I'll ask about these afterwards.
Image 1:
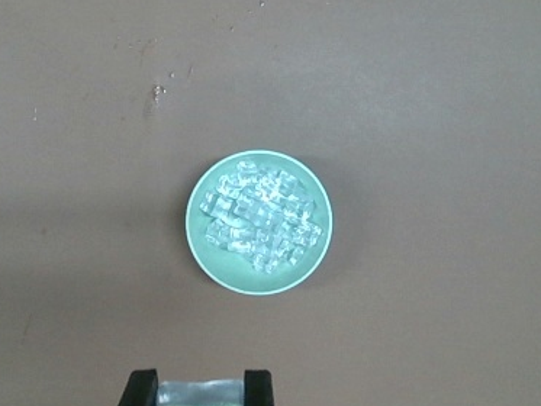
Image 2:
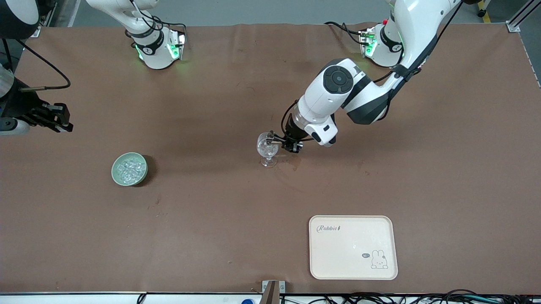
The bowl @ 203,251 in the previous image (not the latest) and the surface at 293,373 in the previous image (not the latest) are 0.165 meters apart.
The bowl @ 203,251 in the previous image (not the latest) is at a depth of 0.540 meters.
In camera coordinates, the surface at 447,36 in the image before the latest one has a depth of 0.555 meters.
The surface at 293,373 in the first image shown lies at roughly 0.589 meters from the camera.
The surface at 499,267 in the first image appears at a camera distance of 0.584 meters.
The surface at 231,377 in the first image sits 0.588 meters from the camera.
